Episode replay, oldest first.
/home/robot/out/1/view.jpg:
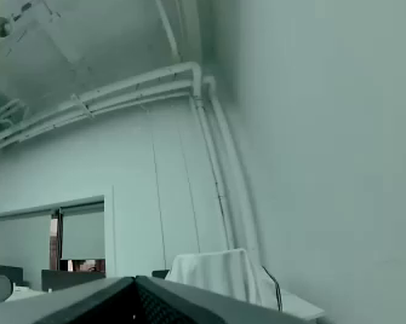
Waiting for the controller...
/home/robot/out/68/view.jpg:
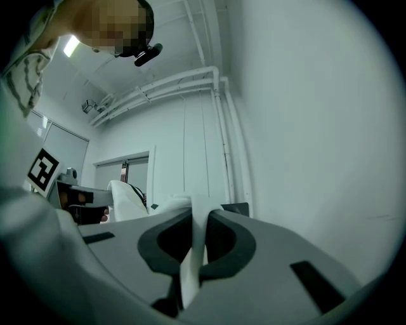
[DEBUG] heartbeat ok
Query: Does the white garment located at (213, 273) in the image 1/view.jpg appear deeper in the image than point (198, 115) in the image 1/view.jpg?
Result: Nope.
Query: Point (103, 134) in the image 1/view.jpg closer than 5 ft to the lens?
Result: Nope.
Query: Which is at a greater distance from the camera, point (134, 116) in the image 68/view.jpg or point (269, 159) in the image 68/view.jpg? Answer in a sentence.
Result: Point (134, 116) in the image 68/view.jpg is further.
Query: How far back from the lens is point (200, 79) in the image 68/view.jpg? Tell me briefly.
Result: 4.1 ft or so.
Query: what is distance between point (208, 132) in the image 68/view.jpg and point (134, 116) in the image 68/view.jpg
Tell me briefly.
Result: 5.8 ft or so.
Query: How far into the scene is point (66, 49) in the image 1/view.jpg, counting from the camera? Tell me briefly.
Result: 5.4 ft or so.
